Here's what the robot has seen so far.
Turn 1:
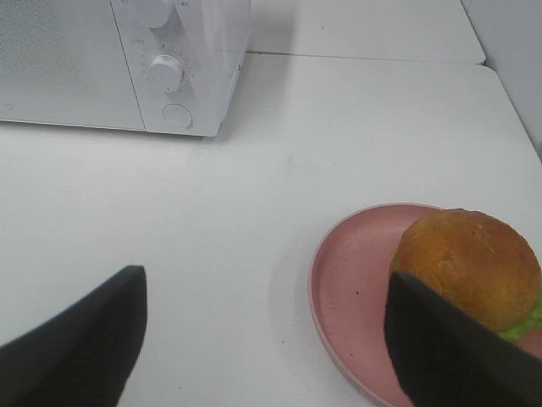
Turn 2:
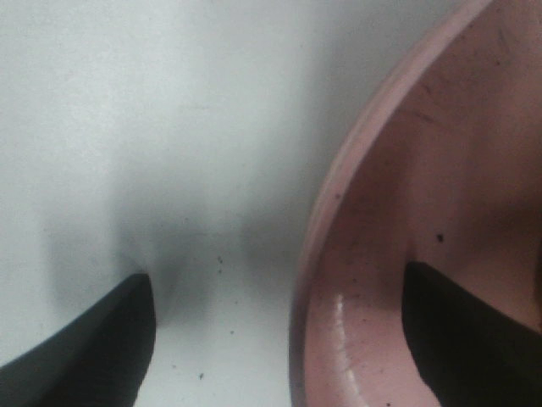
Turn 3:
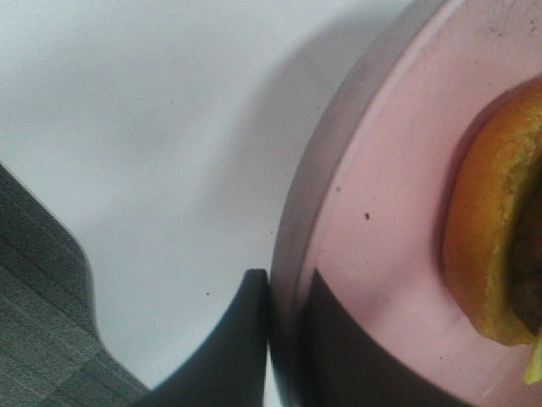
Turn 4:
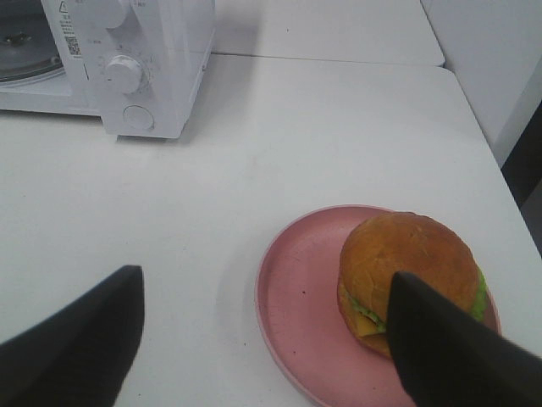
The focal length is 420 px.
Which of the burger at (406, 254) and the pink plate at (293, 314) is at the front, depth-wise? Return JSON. {"value": "burger"}
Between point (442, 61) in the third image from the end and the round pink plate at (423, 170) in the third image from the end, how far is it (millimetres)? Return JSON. {"value_mm": 27}
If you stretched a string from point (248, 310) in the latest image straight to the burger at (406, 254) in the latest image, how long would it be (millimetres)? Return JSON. {"value_mm": 157}
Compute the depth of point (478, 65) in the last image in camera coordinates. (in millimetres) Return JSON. {"value_mm": 608}
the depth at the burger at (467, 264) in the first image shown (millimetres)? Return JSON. {"value_mm": 297}
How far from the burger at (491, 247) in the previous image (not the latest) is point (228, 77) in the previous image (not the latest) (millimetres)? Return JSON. {"value_mm": 109}
